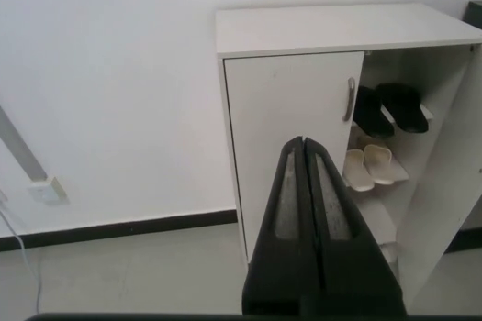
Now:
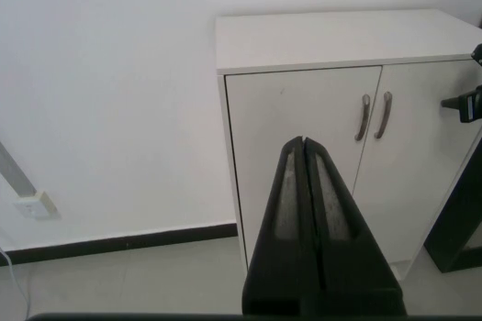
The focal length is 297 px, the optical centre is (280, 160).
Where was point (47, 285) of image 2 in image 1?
[57, 267]
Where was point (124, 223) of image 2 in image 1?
[129, 209]
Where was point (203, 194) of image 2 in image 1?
[204, 181]
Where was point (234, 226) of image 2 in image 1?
[234, 212]
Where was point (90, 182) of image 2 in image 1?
[98, 168]
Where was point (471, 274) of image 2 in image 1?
[460, 258]
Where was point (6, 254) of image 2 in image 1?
[20, 238]
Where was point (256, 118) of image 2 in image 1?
[252, 100]
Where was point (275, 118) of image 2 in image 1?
[270, 100]
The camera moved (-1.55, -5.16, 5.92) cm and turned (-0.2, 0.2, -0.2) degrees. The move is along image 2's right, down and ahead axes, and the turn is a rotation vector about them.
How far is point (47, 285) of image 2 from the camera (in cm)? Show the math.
Match in image 1: (57, 267)
Lens distortion: too large to triangulate
Depth by eye: about 104.0 cm
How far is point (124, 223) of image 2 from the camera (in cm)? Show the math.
Match in image 1: (129, 209)
Lens distortion: small
Without the rotation = (129, 209) rotated by (0.2, -0.2, 0.2) degrees = (128, 207)
Disparity in y = 207 - 223 = -16 px
Pixels from centre = 207 - 160 = 47 px
Depth = (focal length * move down - pixels from centre * move ahead) / disparity = (297 * (-5.16) - 47 * 5.92) / (-16) = (-1532.52 - 278.24) / (-16) = -1810.76 / (-16) = 113.2 cm
